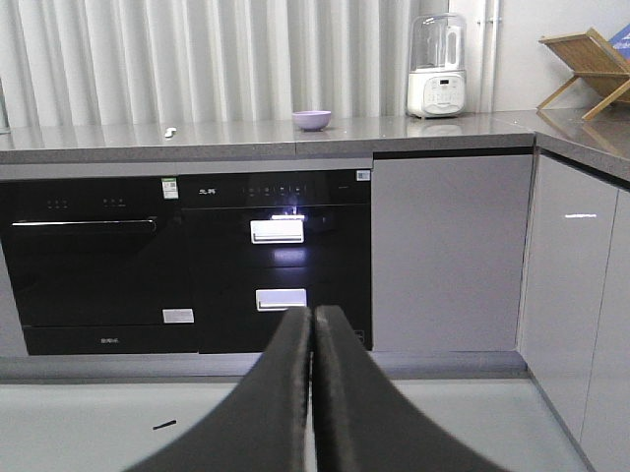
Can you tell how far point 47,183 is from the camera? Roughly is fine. Point 47,183 has a depth from the camera of 149 cm.
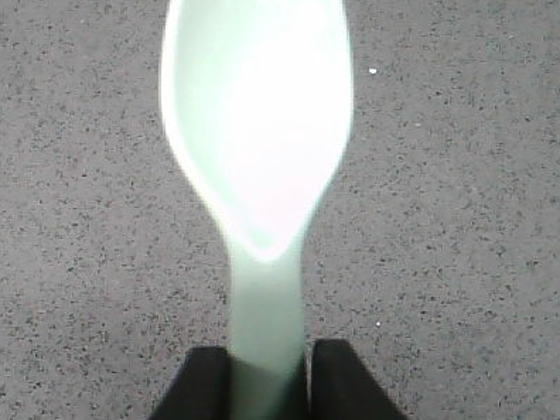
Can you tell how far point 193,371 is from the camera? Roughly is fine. Point 193,371 has a depth from the camera of 10 cm.
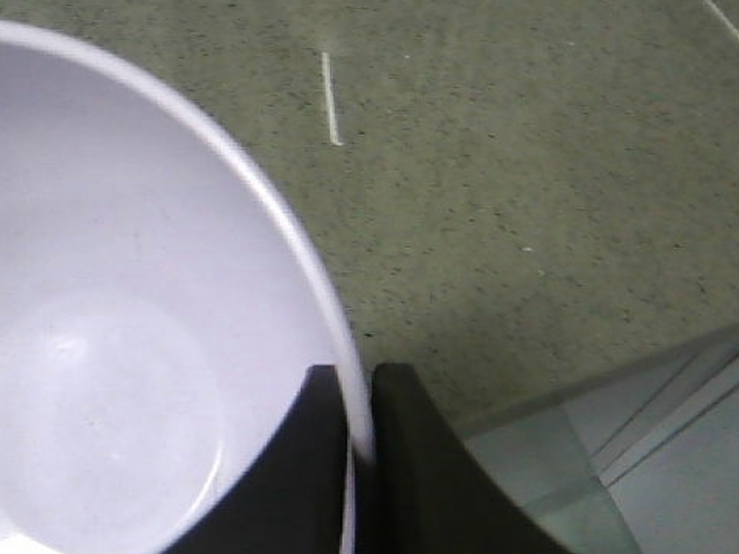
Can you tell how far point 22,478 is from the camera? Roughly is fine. Point 22,478 has a depth from the camera of 17 cm.
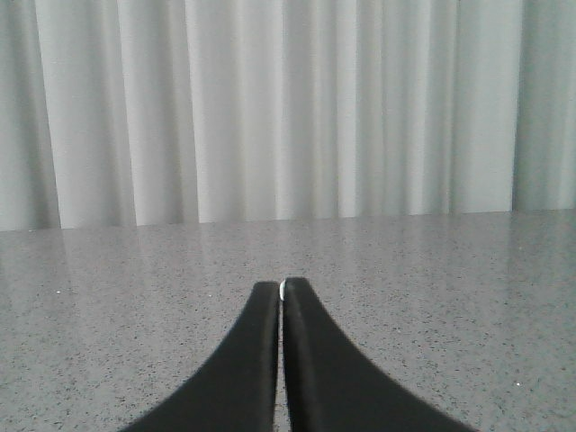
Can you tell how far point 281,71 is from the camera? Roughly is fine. Point 281,71 has a depth from the camera of 75 cm.
